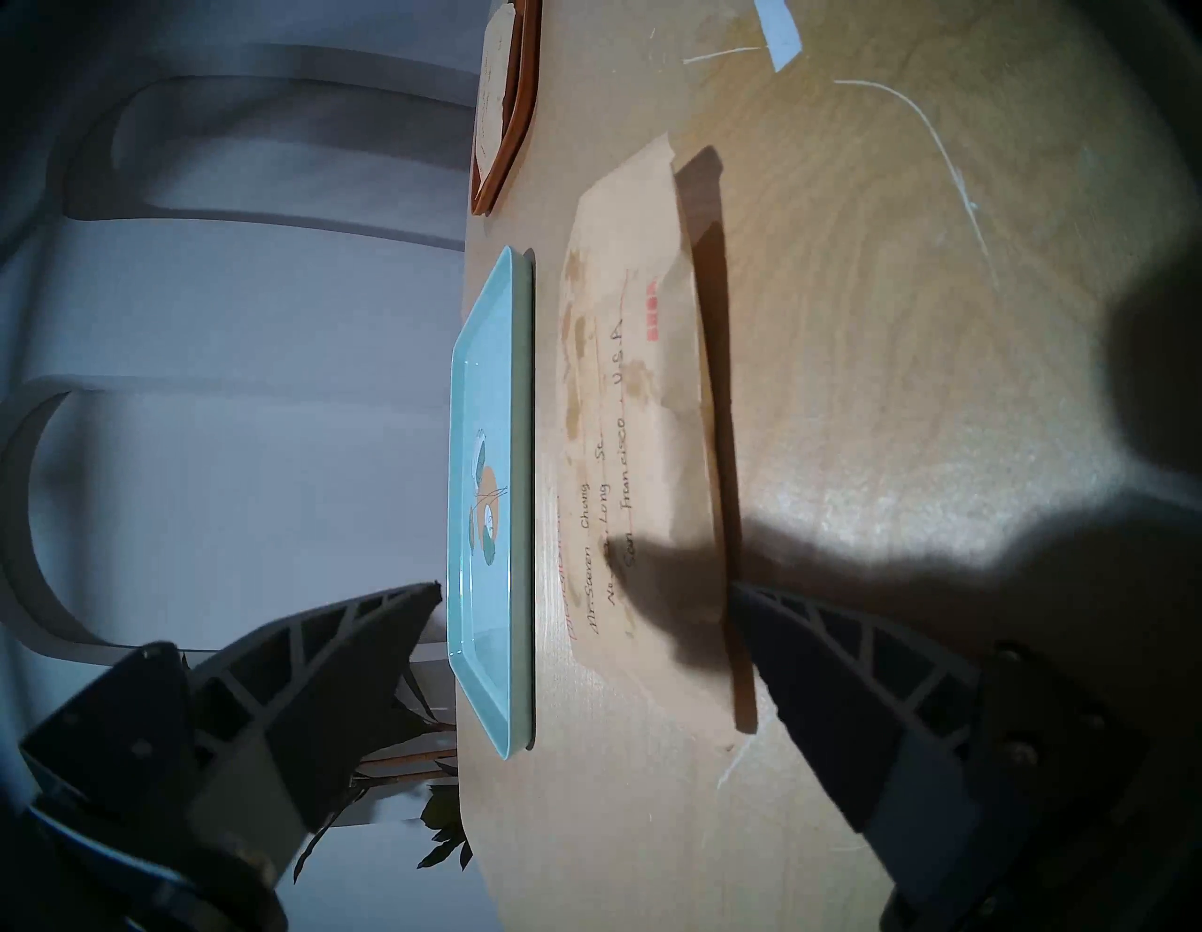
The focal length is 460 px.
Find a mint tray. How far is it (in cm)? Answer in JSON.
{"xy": [493, 365], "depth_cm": 37.1}
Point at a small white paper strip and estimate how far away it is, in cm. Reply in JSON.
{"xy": [777, 33], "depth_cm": 10.9}
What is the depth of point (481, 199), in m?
0.421
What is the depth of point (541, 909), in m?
0.252
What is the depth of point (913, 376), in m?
0.082
